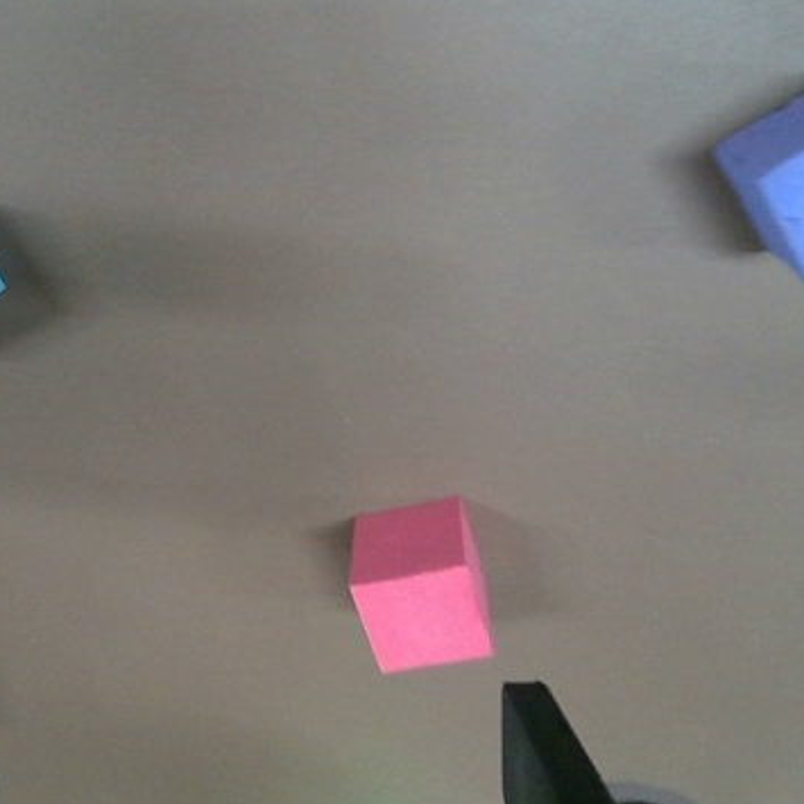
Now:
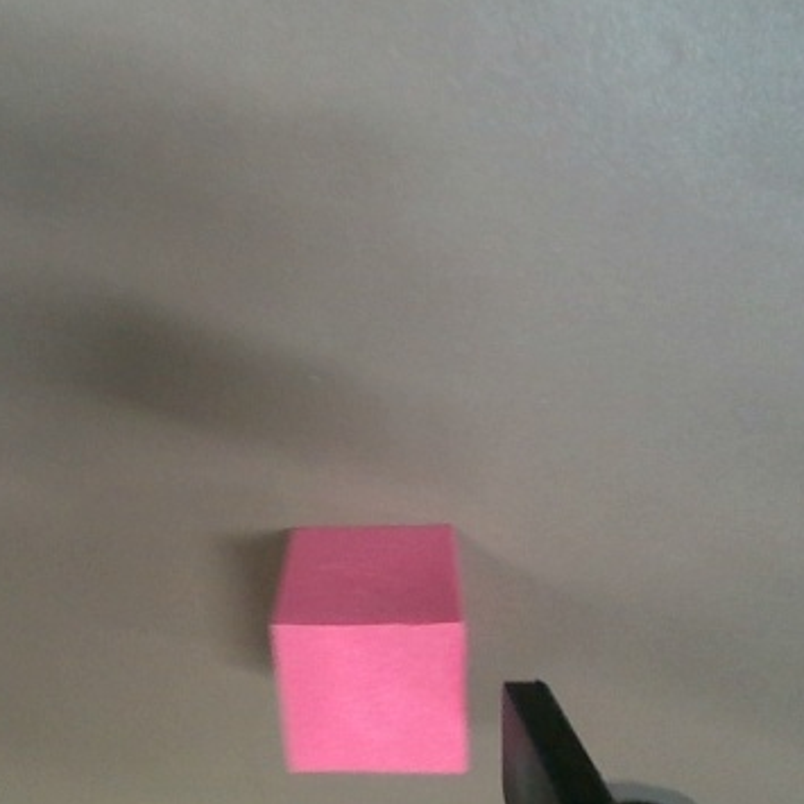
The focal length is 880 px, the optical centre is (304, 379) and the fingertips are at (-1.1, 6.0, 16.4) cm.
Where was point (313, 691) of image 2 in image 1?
[384, 623]
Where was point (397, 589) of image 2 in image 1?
[427, 548]
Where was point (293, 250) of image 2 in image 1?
[320, 341]
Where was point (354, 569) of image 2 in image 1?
[398, 539]
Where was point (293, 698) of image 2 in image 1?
[373, 629]
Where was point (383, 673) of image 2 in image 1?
[427, 605]
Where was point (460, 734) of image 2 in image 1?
[485, 633]
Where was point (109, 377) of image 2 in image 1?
[217, 443]
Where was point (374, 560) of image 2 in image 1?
[411, 530]
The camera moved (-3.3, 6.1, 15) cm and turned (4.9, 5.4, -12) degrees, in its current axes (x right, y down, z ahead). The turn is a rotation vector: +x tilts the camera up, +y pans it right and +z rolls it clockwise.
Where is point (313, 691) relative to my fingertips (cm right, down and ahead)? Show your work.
Same point in image 1: (384, 623)
Lens distortion: small
Without the rotation = (384, 623) rotated by (-4.9, -5.4, 12) degrees = (241, 708)
Shift in x = 241 − 313 = -72 px
Pixels from centre = 241 − 304 = -63 px
Depth = (focal length × move right − pixels from centre × move ahead) / shift = (880 × (-3.3) − (-63) × 15) / (-72) = (-2904 − (-945)) / (-72) = -1959 / (-72) = 27.2 cm
Right of the camera = (x − centre x) × depth / focal length = (313 − 304) × 27.2 / 880 = 0.3 cm
Down from the camera = (y − centre y) × depth / focal length = (691 − 379) × 27.2 / 880 = 9.6 cm
Offset = (right, down, depth) − fingertips = (0.3, 9.6, 27.2) − (-1.1, 6.0, 16.4) = (1.4, 3.6, 10.8) cm
Between the fingers? no
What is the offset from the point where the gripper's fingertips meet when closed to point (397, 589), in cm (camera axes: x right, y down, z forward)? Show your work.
Same point in image 1: (427, 548)
Lens distortion: small
Without the rotation = (427, 548) rotated by (-4.9, -5.4, 12) degrees = (299, 639)
Shift in x = 299 − 397 = -98 px
Pixels from centre = 299 − 304 = -5 px
Depth = (focal length × move right − pixels from centre × move ahead) / shift = (880 × (-3.3) − (-5) × 15) / (-98) = (-2904 − (-75)) / (-98) = -2829 / (-98) = 28.9 cm
Right of the camera = (x − centre x) × depth / focal length = (397 − 304) × 28.9 / 880 = 3.1 cm
Down from the camera = (y − centre y) × depth / focal length = (589 − 379) × 28.9 / 880 = 6.9 cm
Offset = (right, down, depth) − fingertips = (3.1, 6.9, 28.9) − (-1.1, 6.0, 16.4) = (4.2, 0.9, 12.5) cm
Between the fingers? no
